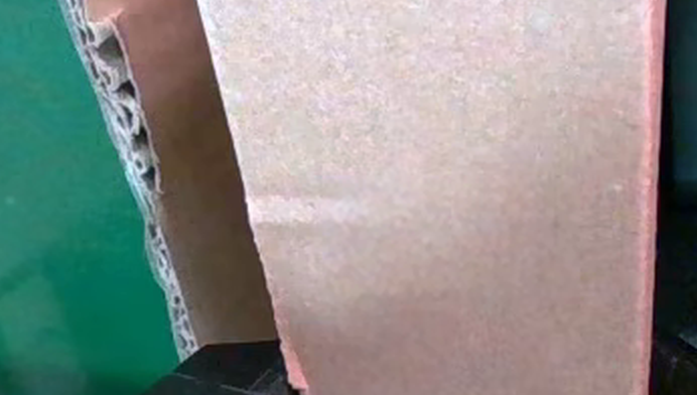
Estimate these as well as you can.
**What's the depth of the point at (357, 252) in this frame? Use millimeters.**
124

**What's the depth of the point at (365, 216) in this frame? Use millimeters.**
121

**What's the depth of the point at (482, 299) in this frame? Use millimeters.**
121

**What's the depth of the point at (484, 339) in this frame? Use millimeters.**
123

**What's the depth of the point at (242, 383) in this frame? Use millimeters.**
132

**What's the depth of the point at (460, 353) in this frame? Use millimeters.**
125

